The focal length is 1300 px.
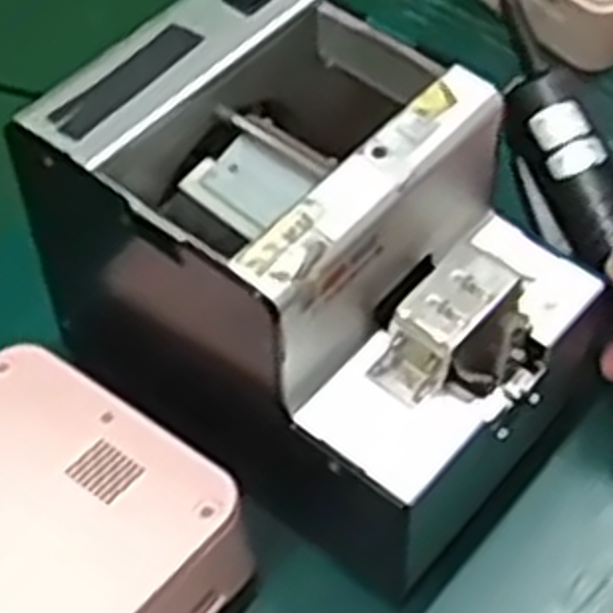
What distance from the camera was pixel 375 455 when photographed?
466mm

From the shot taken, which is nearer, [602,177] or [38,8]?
[602,177]

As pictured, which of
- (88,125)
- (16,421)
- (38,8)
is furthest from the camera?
(38,8)

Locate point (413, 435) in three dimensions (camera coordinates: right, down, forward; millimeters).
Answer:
(38, 46, 463)

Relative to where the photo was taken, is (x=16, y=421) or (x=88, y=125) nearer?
(x=88, y=125)

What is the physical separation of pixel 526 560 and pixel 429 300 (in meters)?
0.121

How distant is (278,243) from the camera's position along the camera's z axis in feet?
1.366

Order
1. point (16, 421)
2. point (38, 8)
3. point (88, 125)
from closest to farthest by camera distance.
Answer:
point (88, 125) < point (16, 421) < point (38, 8)

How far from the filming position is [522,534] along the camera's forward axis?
1.674 feet

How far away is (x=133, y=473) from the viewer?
18.57 inches

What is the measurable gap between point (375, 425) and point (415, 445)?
0.63 inches

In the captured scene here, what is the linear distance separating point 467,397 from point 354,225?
0.262 ft

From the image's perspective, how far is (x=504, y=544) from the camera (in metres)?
0.508

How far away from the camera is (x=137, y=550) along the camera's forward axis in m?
0.452

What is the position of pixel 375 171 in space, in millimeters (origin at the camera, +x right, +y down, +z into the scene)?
(23, -45, 435)

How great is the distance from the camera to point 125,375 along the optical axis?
0.520 metres

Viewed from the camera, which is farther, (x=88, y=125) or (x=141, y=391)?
(x=141, y=391)

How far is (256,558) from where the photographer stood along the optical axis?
0.508 meters

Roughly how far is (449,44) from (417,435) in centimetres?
30.4

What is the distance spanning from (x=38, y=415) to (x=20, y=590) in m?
0.072

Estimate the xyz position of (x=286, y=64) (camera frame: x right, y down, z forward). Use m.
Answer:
(-0.008, -0.095, 0.509)

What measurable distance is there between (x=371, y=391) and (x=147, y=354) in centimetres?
9.6

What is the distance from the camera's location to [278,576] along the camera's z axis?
503mm
